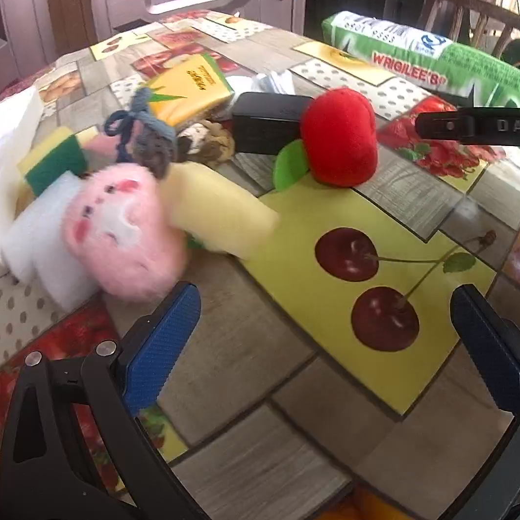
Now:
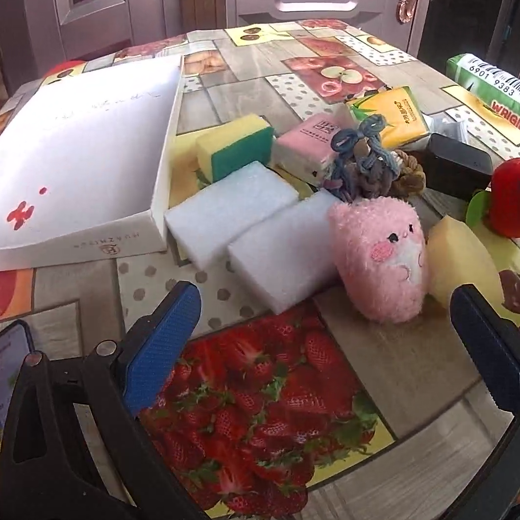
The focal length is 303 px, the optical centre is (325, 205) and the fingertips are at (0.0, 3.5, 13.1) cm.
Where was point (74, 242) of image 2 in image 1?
out of view
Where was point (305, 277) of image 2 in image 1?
[76, 273]
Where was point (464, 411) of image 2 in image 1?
[273, 416]
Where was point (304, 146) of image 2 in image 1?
[101, 144]
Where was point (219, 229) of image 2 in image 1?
[29, 242]
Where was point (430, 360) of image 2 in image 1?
[220, 354]
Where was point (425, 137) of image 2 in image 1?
[232, 99]
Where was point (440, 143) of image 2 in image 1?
[245, 101]
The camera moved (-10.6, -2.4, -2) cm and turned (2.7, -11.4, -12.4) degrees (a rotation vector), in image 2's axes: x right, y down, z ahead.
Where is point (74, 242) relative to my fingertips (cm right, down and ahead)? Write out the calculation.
Same point in image 1: out of view, so can't triangulate
Depth by eye ≈ 15.0 cm
Right of the camera ≈ -16.8 cm
Down from the camera ≈ 2.5 cm
Offset = (right, down, depth) - fingertips = (-16.8, 2.5, 15.0) - (0.0, 3.5, 13.1) = (-16.8, -1.0, 1.9) cm
Between the fingers? no
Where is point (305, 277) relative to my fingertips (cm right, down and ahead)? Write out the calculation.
Same point in image 1: (76, 273)
Lens distortion: too large to triangulate
Depth by eye ≈ 17.3 cm
Right of the camera = (x - centre x) × depth / focal length = (305 - 325) × 17.3 / 303 = -1.1 cm
Down from the camera = (y - centre y) × depth / focal length = (277 - 205) × 17.3 / 303 = 4.1 cm
Offset = (right, down, depth) - fingertips = (-1.1, 4.1, 17.3) - (0.0, 3.5, 13.1) = (-1.1, 0.6, 4.2) cm
Between the fingers? no
